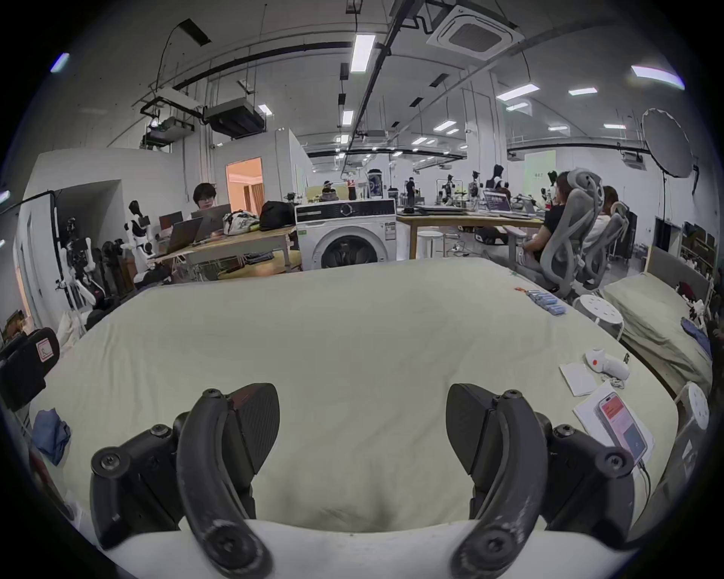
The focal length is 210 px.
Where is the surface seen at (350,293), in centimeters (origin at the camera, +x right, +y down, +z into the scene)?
(-3.8, 1.2, 69.2)

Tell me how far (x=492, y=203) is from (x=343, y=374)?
6.007 feet

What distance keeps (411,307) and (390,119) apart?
29.803 ft

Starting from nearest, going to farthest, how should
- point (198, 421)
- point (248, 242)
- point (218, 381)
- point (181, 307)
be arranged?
point (198, 421) < point (218, 381) < point (181, 307) < point (248, 242)

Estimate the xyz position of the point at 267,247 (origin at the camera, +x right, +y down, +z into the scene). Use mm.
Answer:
(-564, -252, 1184)

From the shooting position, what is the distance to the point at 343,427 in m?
0.267

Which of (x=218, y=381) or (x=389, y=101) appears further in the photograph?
(x=389, y=101)

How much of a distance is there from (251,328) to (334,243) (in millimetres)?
829

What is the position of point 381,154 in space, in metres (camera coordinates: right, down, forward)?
(0.750, -5.052, 6.979)

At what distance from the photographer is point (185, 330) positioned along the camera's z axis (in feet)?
1.657

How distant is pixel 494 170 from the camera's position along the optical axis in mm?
3154

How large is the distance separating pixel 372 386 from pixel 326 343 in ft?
0.524

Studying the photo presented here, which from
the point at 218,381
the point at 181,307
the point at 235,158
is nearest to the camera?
the point at 218,381

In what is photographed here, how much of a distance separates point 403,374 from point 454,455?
171 mm

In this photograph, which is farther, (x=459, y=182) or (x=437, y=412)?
(x=459, y=182)

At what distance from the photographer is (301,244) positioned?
120.7 cm

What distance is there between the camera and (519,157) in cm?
580.3

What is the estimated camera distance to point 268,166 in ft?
16.219

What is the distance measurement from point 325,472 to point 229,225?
4.486ft

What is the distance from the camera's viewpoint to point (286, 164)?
5084mm

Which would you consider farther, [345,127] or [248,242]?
[345,127]

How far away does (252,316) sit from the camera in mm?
581

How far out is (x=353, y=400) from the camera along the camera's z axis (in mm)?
311
